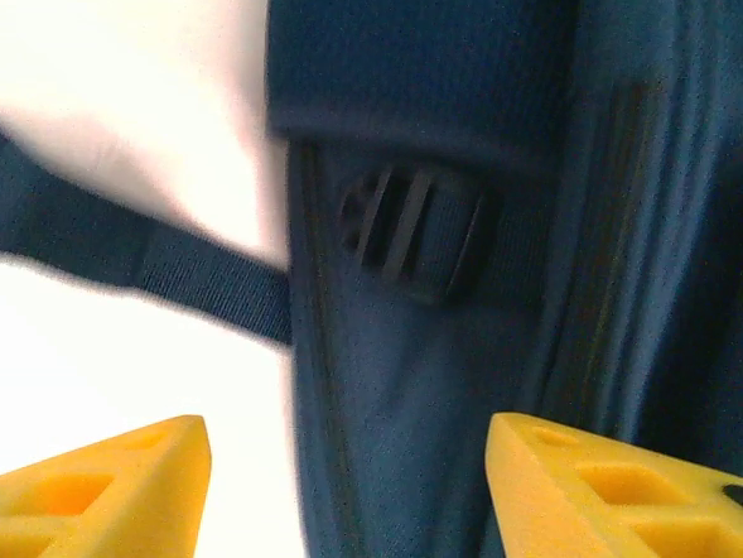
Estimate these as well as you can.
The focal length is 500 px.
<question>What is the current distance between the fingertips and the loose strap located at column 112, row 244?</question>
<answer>91 mm</answer>
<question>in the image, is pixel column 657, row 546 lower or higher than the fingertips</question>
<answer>lower</answer>
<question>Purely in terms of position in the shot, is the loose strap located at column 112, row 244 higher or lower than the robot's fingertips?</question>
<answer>higher</answer>
